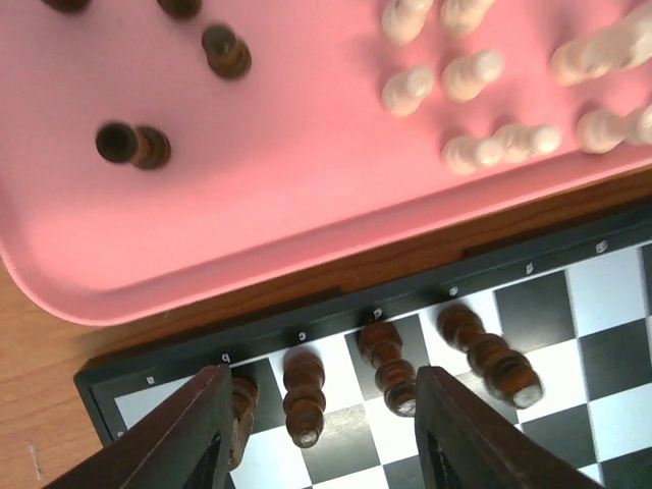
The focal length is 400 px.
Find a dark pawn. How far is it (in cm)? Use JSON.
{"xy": [379, 341], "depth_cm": 14.8}
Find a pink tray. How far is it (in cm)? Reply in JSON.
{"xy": [290, 175], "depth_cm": 16.2}
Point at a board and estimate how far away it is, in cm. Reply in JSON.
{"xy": [566, 295], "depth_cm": 16.3}
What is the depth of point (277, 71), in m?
0.15
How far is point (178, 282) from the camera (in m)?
0.16
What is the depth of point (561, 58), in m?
0.15
